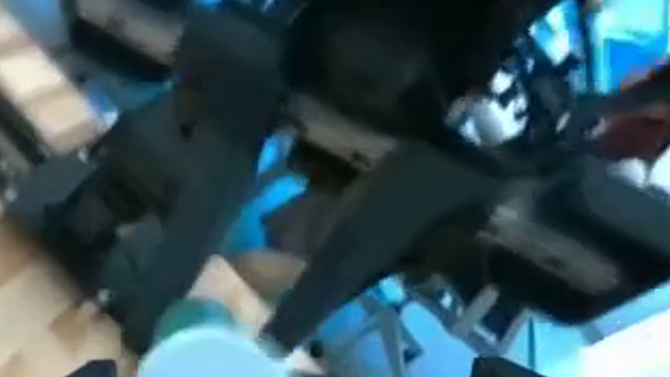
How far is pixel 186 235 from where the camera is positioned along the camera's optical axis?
16.3cm

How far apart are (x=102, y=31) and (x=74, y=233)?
0.364 meters

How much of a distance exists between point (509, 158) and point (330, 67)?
0.052 metres

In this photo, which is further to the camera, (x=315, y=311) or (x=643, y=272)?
(x=643, y=272)

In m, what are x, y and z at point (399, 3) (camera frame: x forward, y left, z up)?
(0.183, -0.015, 0.045)

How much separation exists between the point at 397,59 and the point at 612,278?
0.080m

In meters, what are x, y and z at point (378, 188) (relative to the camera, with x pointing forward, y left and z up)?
(0.171, -0.010, 0.000)

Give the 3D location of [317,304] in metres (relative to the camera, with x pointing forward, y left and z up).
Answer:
(0.163, 0.004, -0.027)

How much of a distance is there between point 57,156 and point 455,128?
1.576 ft

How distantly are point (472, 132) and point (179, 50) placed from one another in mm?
77

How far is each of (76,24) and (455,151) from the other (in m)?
0.118

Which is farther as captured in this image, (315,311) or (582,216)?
(582,216)

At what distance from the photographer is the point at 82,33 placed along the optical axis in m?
0.210

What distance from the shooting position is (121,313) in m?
0.550

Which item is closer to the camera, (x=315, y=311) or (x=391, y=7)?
(x=315, y=311)

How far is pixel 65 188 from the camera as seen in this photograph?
0.551 metres

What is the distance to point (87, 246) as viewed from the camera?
53.8 centimetres

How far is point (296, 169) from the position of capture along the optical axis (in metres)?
0.216

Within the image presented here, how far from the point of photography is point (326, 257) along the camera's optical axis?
0.166 metres

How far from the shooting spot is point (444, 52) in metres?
0.183

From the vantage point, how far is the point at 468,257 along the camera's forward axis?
0.211m
